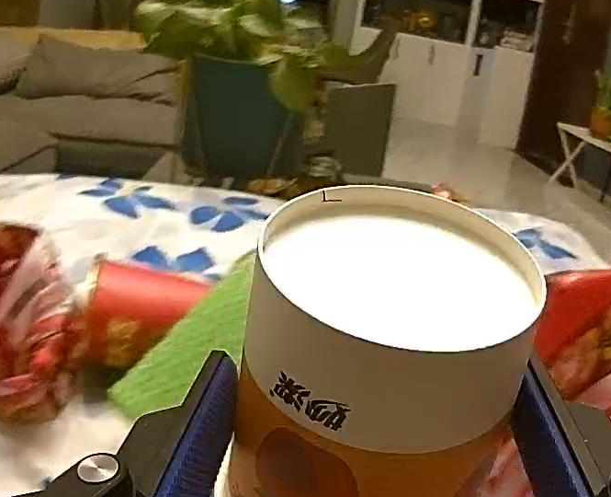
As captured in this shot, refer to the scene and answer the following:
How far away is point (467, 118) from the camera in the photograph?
15.199 feet

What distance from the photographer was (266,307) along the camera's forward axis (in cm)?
9.9

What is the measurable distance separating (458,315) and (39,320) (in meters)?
0.224

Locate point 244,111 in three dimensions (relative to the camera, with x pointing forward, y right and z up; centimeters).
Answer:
(66.3, -7.5, 16.4)

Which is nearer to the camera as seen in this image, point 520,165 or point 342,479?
point 342,479

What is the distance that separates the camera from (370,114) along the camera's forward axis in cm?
218.6

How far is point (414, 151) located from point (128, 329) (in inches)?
138.20

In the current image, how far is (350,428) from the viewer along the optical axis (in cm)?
9.0

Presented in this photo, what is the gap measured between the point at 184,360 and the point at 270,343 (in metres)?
0.173

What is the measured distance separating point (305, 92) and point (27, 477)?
1.609 ft

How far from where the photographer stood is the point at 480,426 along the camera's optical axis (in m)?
0.094

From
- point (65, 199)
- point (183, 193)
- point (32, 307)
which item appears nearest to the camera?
point (32, 307)

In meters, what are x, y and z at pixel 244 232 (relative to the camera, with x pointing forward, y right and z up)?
(0.524, -0.057, 0.015)

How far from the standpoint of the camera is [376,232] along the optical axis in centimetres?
11.4

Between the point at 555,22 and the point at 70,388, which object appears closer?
the point at 70,388

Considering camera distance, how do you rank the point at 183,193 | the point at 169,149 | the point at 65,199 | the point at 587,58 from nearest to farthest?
1. the point at 65,199
2. the point at 183,193
3. the point at 169,149
4. the point at 587,58

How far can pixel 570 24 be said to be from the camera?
3.521m

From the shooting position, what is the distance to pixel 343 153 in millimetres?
2176

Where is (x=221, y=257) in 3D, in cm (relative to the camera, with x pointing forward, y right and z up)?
(47.0, -7.1, -0.7)

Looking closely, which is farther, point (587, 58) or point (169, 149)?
point (587, 58)

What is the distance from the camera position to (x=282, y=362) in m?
0.095

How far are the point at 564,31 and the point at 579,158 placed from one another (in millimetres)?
1153

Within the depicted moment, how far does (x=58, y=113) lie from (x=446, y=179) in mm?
2130
